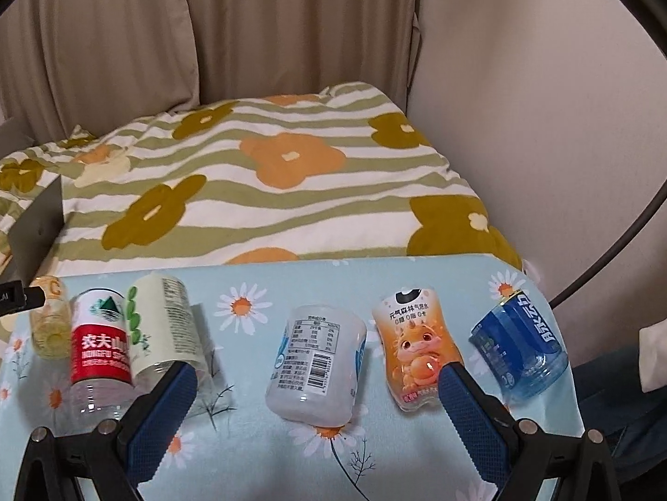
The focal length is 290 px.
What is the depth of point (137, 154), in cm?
79.8
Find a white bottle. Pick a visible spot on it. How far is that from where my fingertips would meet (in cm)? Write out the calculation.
Where the fingertips would meet: at (318, 362), depth ≈ 12.9 cm
White bottle: at (319, 358), depth ≈ 17.7 cm
Forward = object depth - fingertip depth = 17.7 - 12.9 = 4.8 cm
Right of the fingertips ≈ 0.1 cm
Down from the fingertips ≈ 1.0 cm
Straight-line distance = √(forward² + right² + down²) = √(4.8² + 0.1² + 1.0²) = 4.9 cm
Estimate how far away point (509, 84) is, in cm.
51.4
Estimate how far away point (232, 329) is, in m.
0.251
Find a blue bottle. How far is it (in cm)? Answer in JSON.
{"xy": [517, 343], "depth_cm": 18.9}
